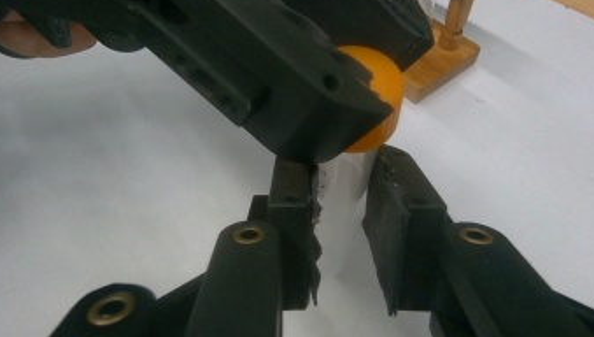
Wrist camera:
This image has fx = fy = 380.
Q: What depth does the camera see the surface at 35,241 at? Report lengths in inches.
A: 8.5in
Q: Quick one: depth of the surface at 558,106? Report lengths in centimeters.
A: 25.8cm
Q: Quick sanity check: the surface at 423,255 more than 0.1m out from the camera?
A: No
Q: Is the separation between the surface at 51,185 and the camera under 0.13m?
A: No
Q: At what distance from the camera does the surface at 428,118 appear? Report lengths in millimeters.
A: 256mm
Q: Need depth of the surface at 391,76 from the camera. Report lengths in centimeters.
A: 7.6cm
